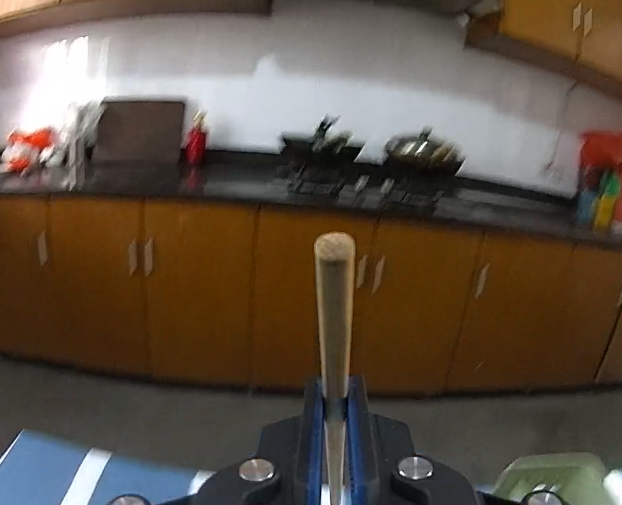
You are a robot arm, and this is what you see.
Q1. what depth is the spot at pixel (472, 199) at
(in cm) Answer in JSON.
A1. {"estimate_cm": 162.7}

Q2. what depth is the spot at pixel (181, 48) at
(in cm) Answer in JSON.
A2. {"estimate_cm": 160.6}

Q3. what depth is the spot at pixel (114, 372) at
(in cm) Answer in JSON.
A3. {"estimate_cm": 143.3}

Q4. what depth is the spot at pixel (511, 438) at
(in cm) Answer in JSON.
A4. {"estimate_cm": 130.5}

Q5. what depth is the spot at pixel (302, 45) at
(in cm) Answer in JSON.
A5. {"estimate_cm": 162.7}

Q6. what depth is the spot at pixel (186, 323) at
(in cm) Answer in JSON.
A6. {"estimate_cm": 137.1}

